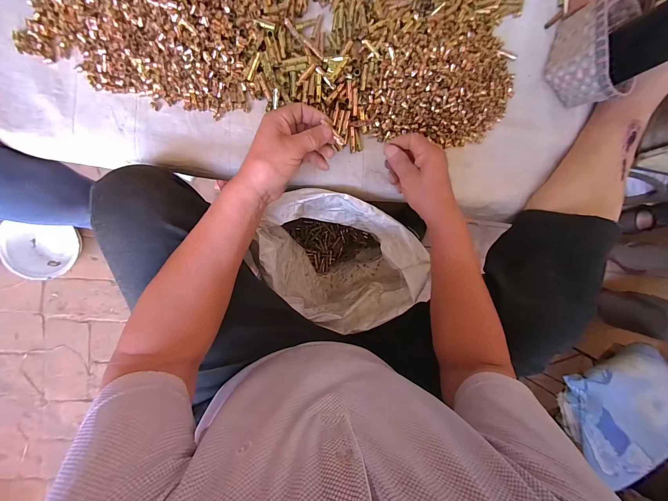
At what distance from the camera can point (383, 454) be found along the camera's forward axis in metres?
0.25

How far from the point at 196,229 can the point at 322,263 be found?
493 mm

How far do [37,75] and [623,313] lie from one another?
1.70m

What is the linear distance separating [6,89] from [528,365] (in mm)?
847

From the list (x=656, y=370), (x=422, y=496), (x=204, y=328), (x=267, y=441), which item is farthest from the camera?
(x=656, y=370)

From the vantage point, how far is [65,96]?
41.4cm

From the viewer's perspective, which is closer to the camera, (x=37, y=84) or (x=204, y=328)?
(x=204, y=328)

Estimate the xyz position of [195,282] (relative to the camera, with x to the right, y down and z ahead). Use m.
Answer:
(-0.158, 0.037, 0.338)

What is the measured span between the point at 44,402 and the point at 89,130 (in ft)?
2.65

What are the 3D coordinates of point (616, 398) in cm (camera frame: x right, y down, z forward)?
(84.2, 44.2, 88.3)

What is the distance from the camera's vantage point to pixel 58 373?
803mm

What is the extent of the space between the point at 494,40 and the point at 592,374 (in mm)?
975

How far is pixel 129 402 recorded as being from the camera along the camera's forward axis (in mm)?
262

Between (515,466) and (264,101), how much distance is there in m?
0.53

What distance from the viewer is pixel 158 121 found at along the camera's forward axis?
430 millimetres

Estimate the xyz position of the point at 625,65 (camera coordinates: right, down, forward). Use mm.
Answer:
(452, -286, 458)

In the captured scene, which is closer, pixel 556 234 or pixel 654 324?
pixel 556 234

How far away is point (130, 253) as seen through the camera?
350mm

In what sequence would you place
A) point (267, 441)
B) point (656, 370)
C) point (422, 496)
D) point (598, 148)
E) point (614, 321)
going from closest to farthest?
point (422, 496)
point (267, 441)
point (598, 148)
point (656, 370)
point (614, 321)

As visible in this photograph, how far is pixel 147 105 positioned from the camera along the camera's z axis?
429mm

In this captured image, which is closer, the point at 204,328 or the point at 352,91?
the point at 204,328

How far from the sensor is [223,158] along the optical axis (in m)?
0.45

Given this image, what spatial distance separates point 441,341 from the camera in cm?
44.2
